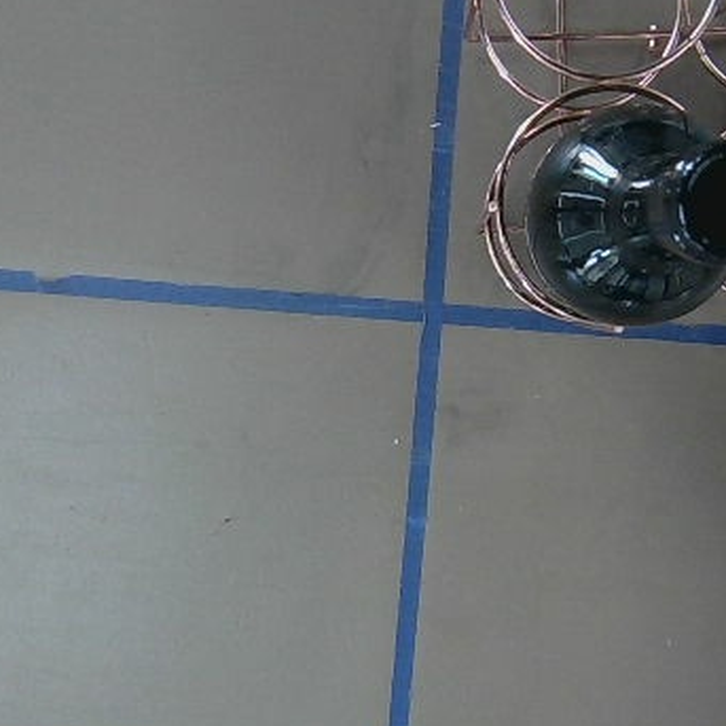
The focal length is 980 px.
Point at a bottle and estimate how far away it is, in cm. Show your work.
Location: (625, 257)
Opposite edges: (601, 320), (693, 125)
Apparent size = sqrt((693 - 601)**2 + (320 - 125)**2) = 216 px
Actual size ~ 6.7 cm
Distance from the camera = focal length * actual size / apparent size = 980 * 6.7 / 216 = 30.4 cm
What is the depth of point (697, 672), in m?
0.500
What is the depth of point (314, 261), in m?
0.468
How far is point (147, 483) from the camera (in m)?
0.478
